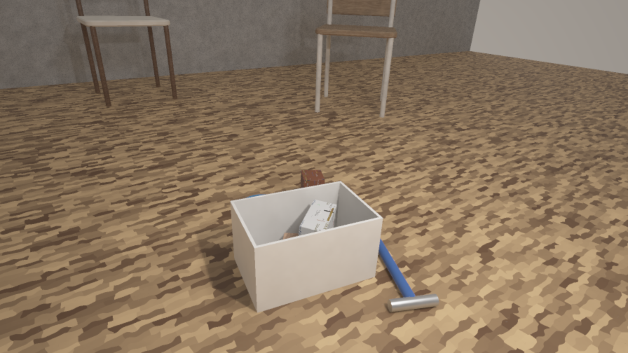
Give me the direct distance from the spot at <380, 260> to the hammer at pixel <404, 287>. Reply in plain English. A straight line from the spot at <380, 260> to the hammer at pixel <404, 287> would be 5.1 inches long.
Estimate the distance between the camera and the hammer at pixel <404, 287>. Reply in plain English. The distance from the camera to the hammer at pixel <404, 287> is 33.7 inches.
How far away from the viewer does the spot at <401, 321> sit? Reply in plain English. Relative to the camera, the spot at <401, 321> sits at a depth of 31.3 inches.
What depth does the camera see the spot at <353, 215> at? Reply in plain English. In camera coordinates, the spot at <353, 215> has a depth of 37.8 inches.
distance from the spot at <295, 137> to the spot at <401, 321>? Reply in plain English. The spot at <295, 137> and the spot at <401, 321> sit about 45.4 inches from each other.
